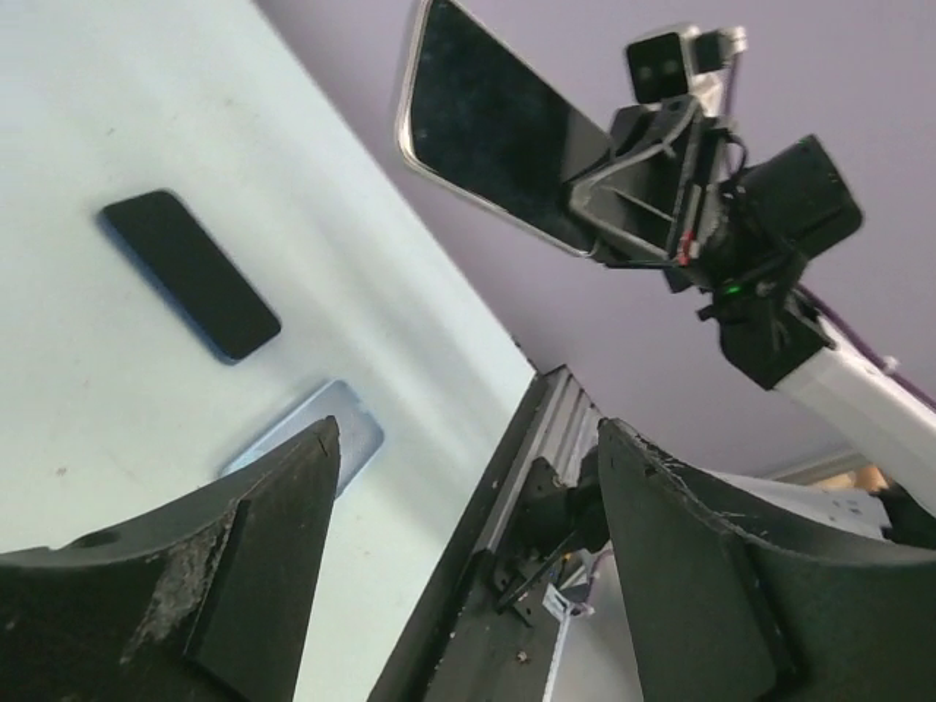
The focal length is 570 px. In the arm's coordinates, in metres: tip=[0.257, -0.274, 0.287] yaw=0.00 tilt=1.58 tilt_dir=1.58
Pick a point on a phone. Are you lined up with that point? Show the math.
Phone: pixel (190, 269)
Where the gripper would land if it went straight down: (92, 632)
Gap right in the picture ≈ -0.033 m, after correcting for the viewing angle (in raw pixels, the point is right of the landing spot)
Gap up in the picture ≈ 0.255 m
Picture right, in the arm's axes = (cos(yaw), sin(yaw)) = (cos(0.00), sin(0.00)) = (1.000, 0.000)
Picture up, in the arm's axes = (-sin(yaw), cos(yaw)) = (0.000, 1.000)
Move = gap right × picture right + gap up × picture up = -0.033 × (1.000, 0.000) + 0.255 × (0.000, 1.000) = (-0.033, 0.255) m
New position = tip + move = (0.257, -0.274) + (-0.033, 0.255) = (0.224, -0.019) m
Length of the move = √((-0.033)² + 0.255²) = 0.257 m
Lined up (within 0.02 m)? 0.257 ≥ 0.02, so no
